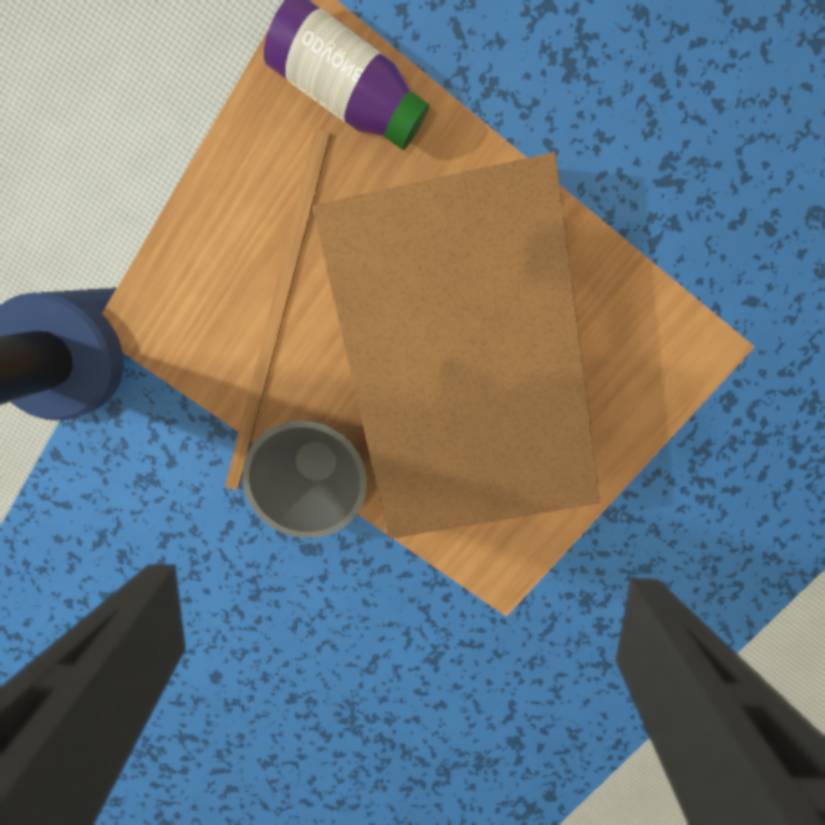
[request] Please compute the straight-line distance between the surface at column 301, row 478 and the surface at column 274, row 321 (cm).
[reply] Approximately 11.7 centimetres
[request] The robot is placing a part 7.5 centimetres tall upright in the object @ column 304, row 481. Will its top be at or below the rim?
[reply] Nope
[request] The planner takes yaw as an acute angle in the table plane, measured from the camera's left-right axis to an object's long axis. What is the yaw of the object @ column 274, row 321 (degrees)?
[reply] Approximately 72°
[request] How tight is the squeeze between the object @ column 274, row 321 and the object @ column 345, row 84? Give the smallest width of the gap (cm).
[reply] Approximately 1.4 centimetres
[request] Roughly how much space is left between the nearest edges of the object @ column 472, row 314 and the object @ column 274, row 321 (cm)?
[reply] Approximately 1.1 centimetres
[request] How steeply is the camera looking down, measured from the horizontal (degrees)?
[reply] Approximately 75°
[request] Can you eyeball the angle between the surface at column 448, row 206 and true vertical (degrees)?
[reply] Approximately 90°
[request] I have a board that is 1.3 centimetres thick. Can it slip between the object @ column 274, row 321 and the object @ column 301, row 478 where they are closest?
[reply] Yep
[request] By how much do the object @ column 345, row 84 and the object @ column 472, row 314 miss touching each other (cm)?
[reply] Approximately 2.4 centimetres
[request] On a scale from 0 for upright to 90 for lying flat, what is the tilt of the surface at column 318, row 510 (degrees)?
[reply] Approximately 31°
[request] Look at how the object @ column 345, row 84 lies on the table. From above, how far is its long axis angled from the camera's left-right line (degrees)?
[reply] Approximately 34°
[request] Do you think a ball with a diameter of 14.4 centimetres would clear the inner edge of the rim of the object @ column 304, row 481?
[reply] Nope
